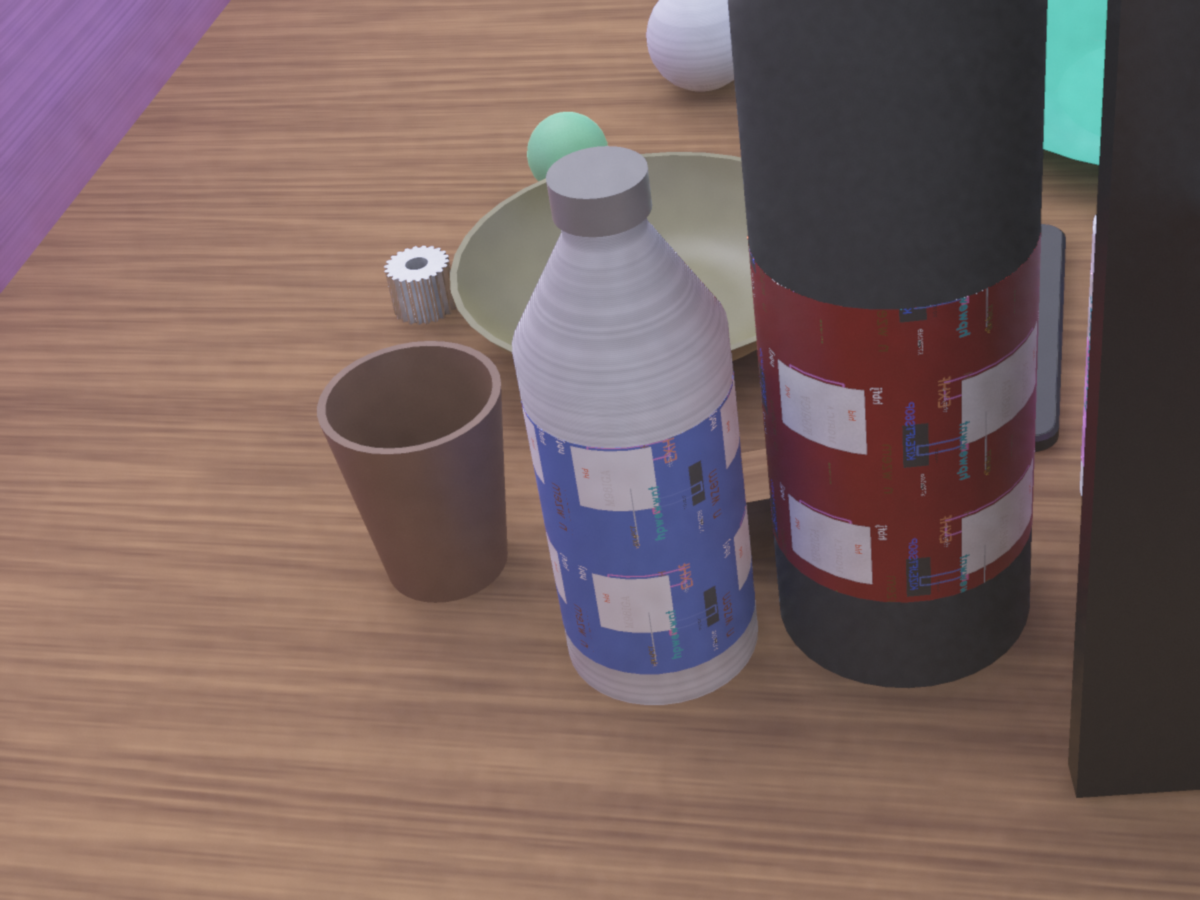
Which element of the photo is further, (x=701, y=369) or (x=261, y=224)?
(x=261, y=224)

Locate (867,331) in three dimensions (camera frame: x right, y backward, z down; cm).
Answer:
(7.7, -52.9, -3.4)

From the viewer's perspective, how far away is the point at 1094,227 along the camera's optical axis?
61.5cm

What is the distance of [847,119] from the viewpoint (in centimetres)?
48.8

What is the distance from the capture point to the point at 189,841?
0.604 metres

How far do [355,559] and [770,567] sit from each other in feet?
0.526

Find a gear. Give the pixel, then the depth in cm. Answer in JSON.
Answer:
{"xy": [420, 285], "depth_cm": 81.4}

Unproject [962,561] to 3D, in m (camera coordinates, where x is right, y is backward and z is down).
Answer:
(0.116, -0.585, 0.036)

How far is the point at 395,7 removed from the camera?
3.608ft

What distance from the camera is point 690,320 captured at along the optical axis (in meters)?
0.550

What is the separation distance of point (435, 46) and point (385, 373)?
16.81 inches

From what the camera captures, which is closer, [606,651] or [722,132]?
[606,651]

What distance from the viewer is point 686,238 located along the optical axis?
2.768ft

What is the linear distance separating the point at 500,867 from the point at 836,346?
0.643 ft

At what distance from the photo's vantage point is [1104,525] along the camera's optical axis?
500 millimetres

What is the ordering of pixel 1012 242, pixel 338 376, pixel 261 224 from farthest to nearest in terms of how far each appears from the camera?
pixel 261 224
pixel 338 376
pixel 1012 242

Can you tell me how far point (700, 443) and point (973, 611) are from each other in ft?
0.370

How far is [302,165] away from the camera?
959mm

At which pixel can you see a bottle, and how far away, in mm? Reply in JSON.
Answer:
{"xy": [635, 444], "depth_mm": 556}
